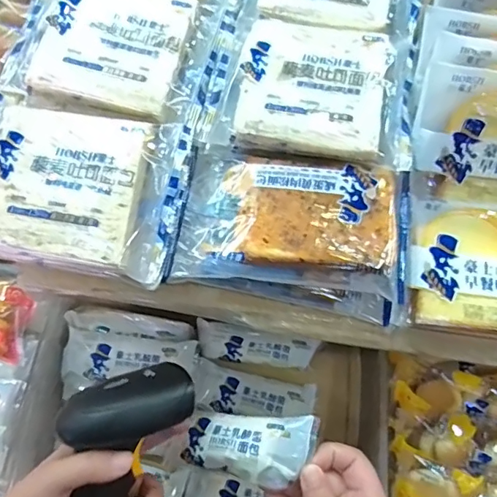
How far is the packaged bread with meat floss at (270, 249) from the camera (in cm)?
33.9
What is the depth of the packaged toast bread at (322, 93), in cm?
35.1
